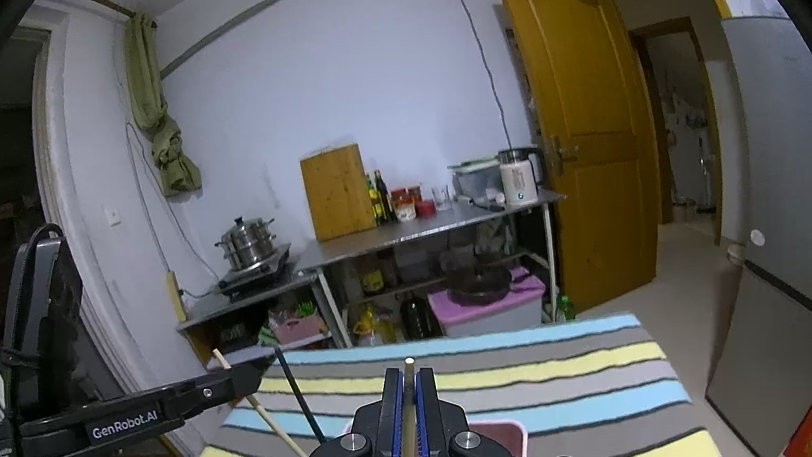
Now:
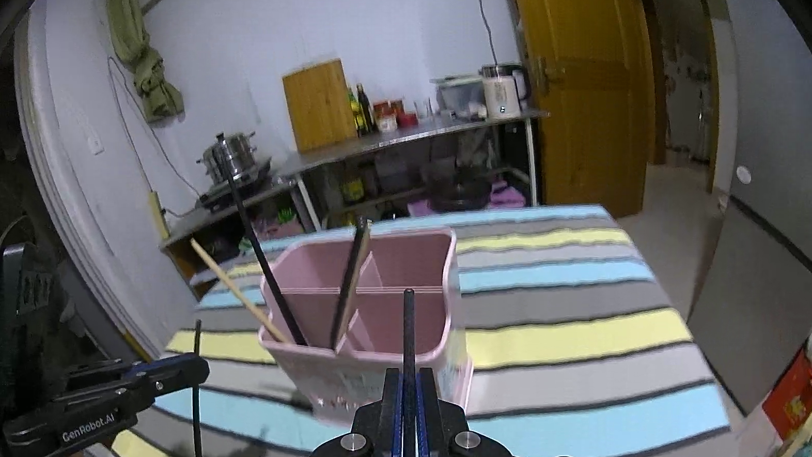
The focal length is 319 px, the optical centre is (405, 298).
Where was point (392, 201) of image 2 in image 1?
[412, 291]
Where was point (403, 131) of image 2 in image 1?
[422, 222]
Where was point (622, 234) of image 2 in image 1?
[655, 347]
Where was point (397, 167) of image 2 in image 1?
[417, 257]
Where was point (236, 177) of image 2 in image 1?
[255, 265]
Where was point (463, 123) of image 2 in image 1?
[482, 213]
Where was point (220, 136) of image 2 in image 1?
[239, 220]
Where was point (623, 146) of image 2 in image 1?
[635, 216]
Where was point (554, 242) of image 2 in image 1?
[593, 367]
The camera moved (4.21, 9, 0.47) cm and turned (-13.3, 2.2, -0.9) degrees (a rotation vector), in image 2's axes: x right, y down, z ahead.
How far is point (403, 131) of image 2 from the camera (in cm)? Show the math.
Match in image 1: (422, 222)
Lens distortion: too large to triangulate
Depth ≈ 125.8 cm
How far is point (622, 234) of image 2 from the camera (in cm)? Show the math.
Match in image 1: (655, 347)
Lens distortion: too large to triangulate
Depth ≈ 40.1 cm
